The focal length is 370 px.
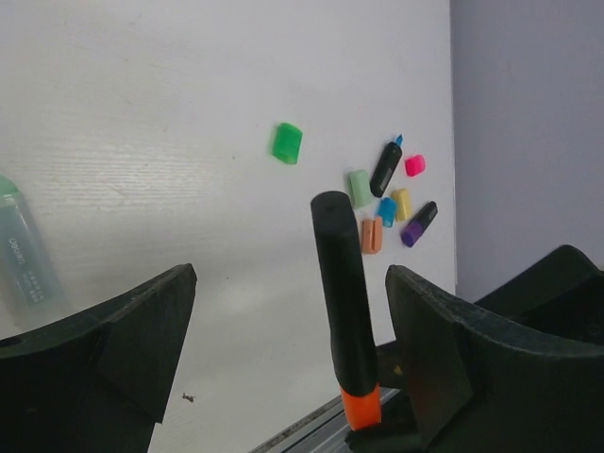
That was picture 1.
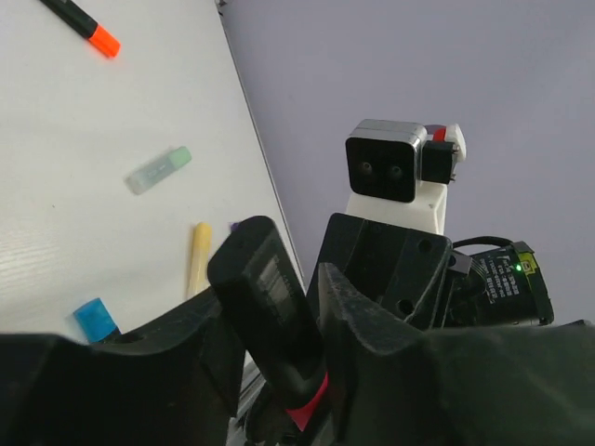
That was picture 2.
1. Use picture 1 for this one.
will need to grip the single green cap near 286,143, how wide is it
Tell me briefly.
About 2.4 centimetres, judging by the image.
